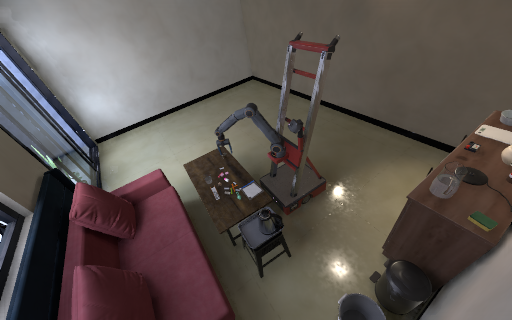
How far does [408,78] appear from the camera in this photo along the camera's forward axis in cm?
251.2

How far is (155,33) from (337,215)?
4.388 metres

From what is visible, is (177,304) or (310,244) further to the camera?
(310,244)

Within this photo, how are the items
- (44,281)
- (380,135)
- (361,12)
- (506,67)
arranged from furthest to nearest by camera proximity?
1. (380,135)
2. (361,12)
3. (506,67)
4. (44,281)

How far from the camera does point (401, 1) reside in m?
2.216

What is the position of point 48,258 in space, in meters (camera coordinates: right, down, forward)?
(-1.384, 0.657, 1.356)

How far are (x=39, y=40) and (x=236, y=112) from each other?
3.651 meters

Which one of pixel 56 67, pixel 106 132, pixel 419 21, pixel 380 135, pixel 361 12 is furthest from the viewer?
pixel 106 132

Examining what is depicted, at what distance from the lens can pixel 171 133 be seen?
3.996 metres

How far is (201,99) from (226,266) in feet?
13.244

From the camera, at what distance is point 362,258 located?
179.7 centimetres

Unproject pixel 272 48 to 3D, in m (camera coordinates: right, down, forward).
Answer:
(0.347, -2.346, 4.278)

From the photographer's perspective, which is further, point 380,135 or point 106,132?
point 106,132

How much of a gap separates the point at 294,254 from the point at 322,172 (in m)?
1.128

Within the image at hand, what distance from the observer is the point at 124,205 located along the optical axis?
1923 mm

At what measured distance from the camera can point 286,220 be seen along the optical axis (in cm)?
219.2

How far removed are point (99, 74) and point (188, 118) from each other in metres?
1.669

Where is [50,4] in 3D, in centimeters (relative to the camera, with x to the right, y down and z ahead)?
(-300.7, -227.6, 297.6)

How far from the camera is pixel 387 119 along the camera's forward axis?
298.0cm

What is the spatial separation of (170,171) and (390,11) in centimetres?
351.3

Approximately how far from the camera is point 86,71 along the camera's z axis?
354.1cm

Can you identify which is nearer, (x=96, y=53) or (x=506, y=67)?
(x=506, y=67)

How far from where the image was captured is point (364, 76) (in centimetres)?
295.3
